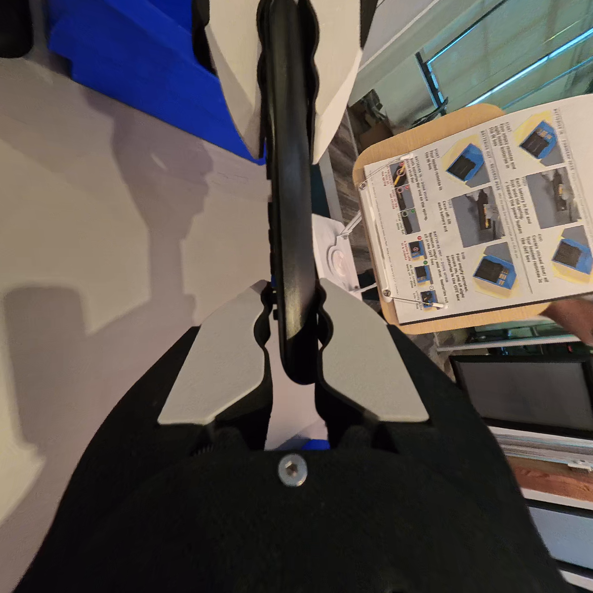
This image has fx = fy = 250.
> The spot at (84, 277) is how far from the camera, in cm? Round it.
24 centimetres
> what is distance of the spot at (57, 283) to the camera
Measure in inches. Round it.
9 inches
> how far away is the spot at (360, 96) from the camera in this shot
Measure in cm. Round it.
305 centimetres
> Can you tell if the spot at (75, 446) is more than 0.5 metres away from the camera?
no
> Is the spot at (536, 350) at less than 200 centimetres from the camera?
no
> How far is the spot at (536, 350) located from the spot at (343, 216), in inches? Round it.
158 inches
